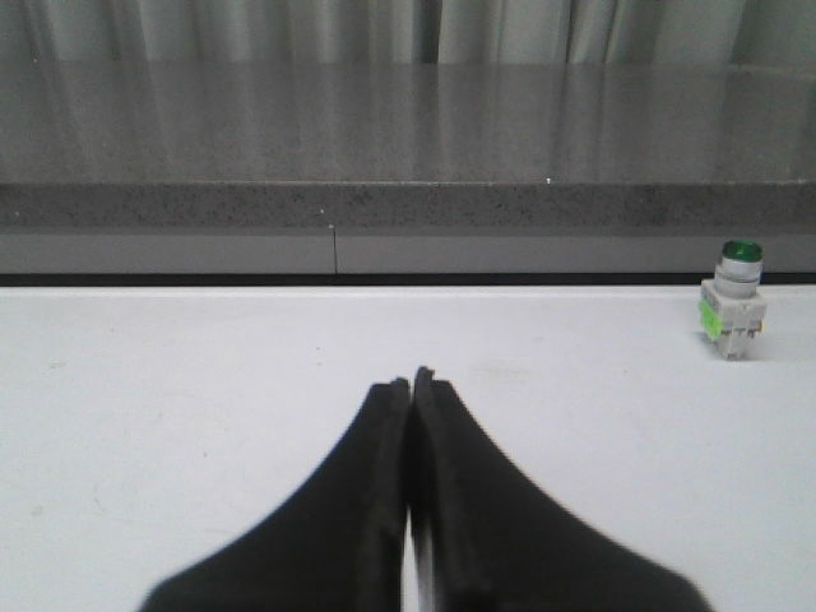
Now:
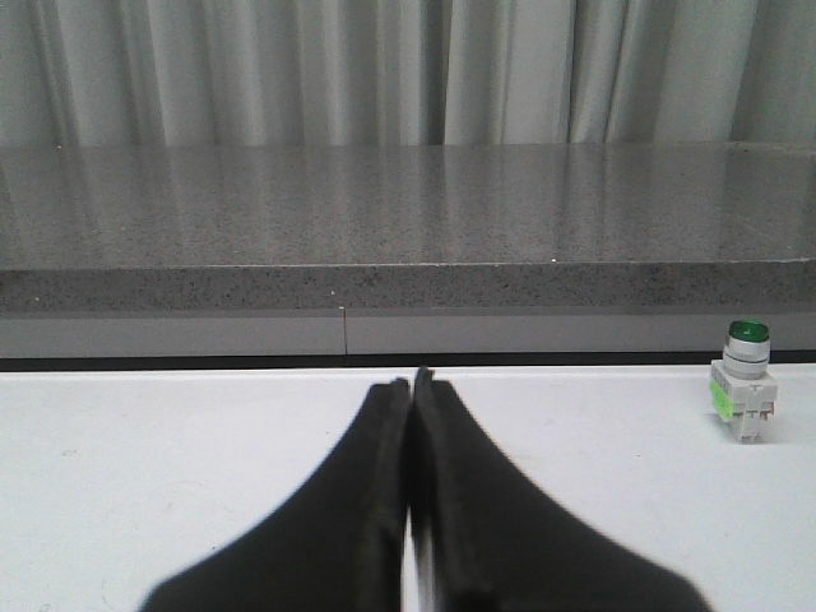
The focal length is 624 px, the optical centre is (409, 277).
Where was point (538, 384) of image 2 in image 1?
[528, 304]
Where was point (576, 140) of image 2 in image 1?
[575, 61]
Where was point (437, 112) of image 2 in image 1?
[431, 29]
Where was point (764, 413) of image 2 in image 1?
[751, 331]
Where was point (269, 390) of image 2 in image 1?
[258, 308]
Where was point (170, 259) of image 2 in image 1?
[153, 173]
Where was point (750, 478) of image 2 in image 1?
[734, 393]
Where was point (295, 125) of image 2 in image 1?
[281, 41]
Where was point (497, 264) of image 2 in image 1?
[491, 182]
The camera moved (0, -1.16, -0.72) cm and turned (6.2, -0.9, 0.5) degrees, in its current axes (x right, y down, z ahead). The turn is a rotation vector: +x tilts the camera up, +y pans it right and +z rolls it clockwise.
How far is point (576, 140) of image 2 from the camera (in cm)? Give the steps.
Match in image 1: (575, 61)
Lens distortion: small
Without the rotation = (575, 61) rotated by (-6.2, 0.9, -0.5) degrees = (579, 132)
Disparity in y = 132 - 140 = -8 px, too small to triangulate
Depth ~ 108.9 cm
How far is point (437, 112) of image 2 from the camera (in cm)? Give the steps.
Match in image 1: (431, 29)
Lens distortion: small
Without the rotation = (431, 29) rotated by (-6.2, 0.9, -0.5) degrees = (438, 104)
Disparity in y = 104 - 112 = -8 px, too small to triangulate
Depth ~ 109.2 cm
